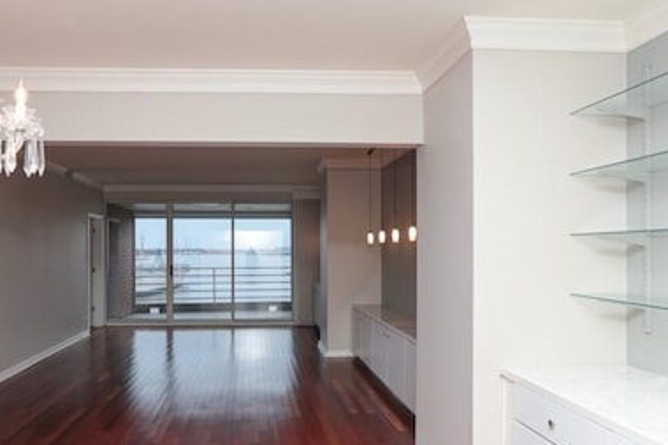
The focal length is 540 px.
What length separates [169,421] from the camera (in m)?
4.50

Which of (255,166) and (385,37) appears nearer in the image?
(385,37)

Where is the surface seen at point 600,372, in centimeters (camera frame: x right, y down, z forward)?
(122, 69, 255)

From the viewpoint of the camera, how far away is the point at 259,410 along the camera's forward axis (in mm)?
4868

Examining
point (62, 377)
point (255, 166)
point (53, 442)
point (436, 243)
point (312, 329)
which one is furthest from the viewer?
point (312, 329)

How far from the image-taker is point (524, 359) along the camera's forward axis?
2.66m

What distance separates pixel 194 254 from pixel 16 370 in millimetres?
4973

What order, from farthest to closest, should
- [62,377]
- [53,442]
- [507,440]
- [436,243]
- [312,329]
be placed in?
[312,329] → [62,377] → [53,442] → [436,243] → [507,440]

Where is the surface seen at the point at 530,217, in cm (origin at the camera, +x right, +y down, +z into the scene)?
(94, -2, 271)

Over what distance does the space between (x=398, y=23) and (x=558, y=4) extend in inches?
27.6

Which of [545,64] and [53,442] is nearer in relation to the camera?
[545,64]

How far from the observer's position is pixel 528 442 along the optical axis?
2387 millimetres

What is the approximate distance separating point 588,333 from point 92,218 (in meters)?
8.61

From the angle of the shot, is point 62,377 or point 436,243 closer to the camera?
point 436,243

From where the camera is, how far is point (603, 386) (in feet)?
7.52

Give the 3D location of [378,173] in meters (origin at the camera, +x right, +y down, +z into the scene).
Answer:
(0.60, -0.67, 7.73)

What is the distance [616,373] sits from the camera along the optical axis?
2.52m

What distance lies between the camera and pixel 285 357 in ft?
24.1

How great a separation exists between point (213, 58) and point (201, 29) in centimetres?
38

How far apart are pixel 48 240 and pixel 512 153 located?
6.54 m

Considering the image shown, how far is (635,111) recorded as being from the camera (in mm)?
2642

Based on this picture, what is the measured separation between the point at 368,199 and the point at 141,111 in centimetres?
491

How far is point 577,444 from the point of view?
202 cm
